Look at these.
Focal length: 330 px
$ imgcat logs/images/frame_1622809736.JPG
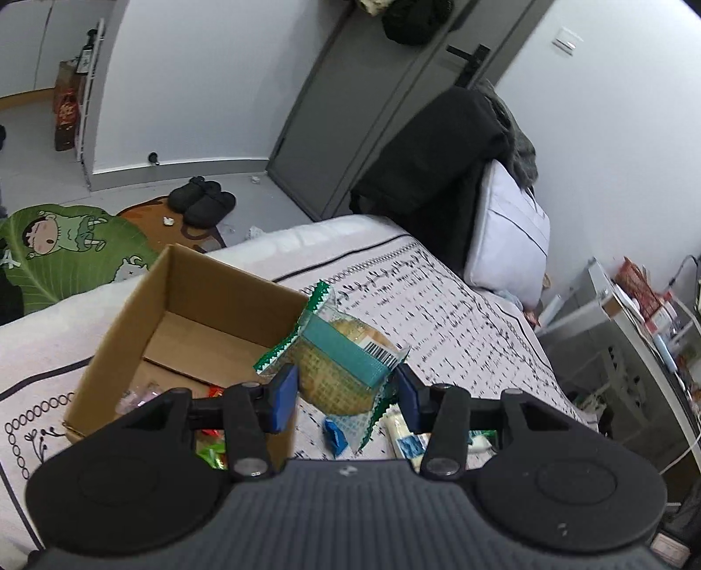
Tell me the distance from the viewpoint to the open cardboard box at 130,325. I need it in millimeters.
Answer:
225 millimetres
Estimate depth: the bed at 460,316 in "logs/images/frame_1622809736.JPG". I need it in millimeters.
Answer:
578 millimetres
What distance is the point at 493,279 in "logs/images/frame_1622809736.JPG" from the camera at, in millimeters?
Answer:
662 millimetres
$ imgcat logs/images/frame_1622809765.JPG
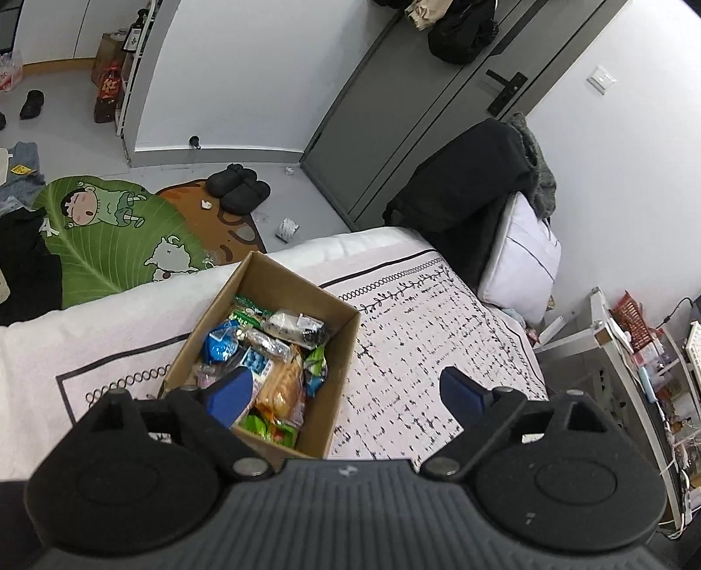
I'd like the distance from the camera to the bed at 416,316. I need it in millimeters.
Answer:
586 millimetres
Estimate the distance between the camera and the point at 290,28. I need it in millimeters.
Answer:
955 millimetres
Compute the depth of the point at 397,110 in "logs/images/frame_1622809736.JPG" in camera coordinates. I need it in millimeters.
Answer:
1129 millimetres
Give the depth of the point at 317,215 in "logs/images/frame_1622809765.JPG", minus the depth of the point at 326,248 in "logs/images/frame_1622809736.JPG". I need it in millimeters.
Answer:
934 millimetres
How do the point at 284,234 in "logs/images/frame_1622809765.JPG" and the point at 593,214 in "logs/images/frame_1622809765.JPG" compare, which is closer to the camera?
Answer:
the point at 593,214 in "logs/images/frame_1622809765.JPG"
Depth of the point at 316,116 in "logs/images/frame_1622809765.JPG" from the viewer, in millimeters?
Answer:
1459 millimetres
